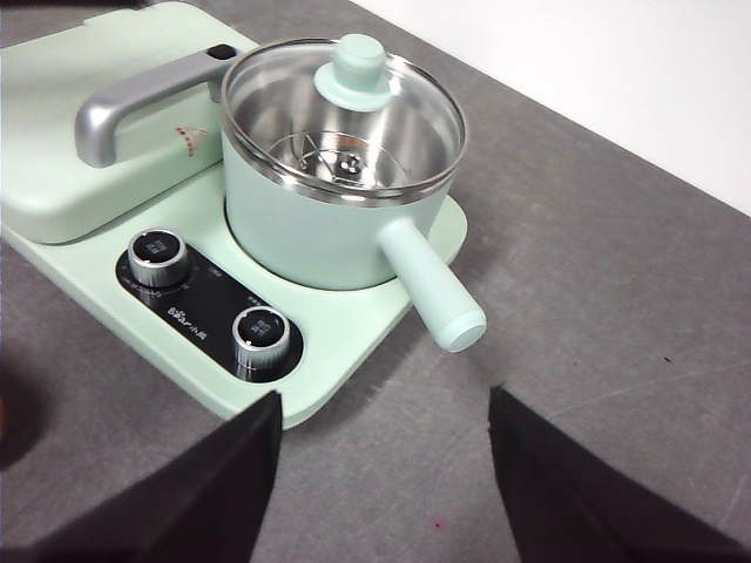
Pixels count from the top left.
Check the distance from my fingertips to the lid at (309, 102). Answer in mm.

298 millimeters

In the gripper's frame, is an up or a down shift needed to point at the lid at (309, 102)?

up

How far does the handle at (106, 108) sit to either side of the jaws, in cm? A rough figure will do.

left 17 centimeters

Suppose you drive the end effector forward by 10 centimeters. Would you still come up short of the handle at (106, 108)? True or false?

true

